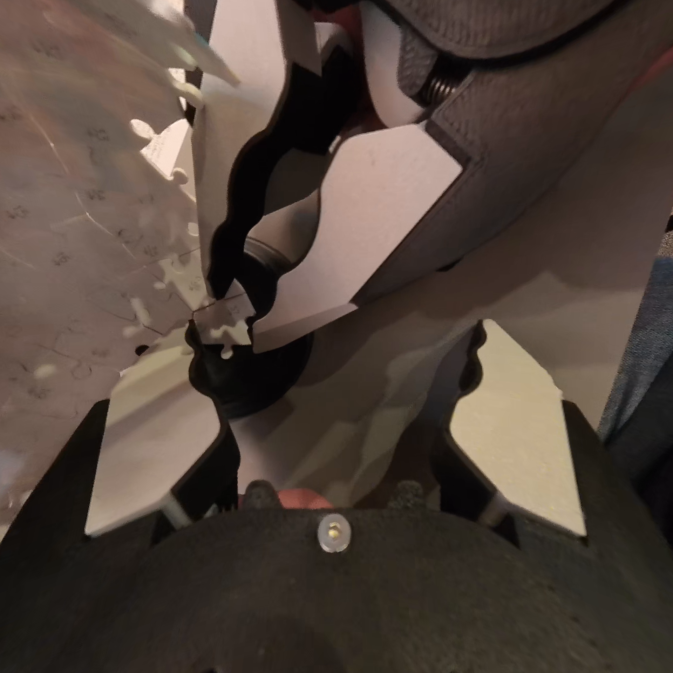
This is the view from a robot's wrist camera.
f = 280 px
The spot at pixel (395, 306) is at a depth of 13.8 cm.
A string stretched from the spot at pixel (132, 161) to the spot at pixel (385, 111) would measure 8.0 cm.
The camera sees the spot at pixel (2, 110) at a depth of 6.1 cm.
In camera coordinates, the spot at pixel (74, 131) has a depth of 7.2 cm.
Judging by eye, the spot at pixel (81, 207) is 8.4 cm from the camera.
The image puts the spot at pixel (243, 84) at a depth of 7.0 cm.
